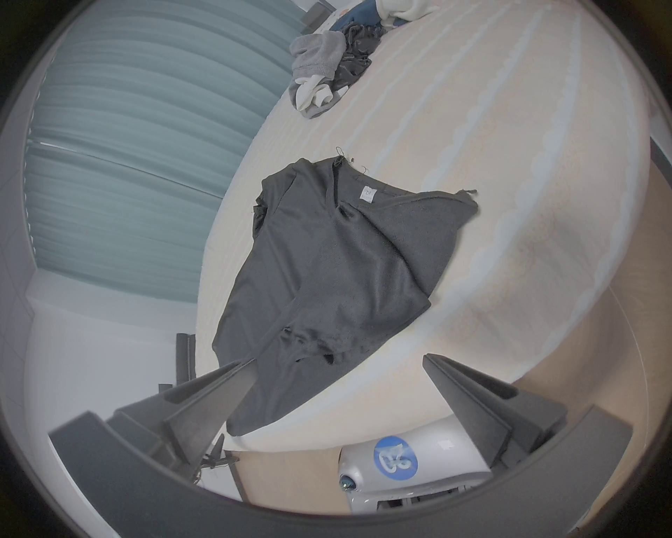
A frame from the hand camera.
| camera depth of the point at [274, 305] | 28 centimetres |
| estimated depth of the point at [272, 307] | 28 centimetres |
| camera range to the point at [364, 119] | 22 centimetres |
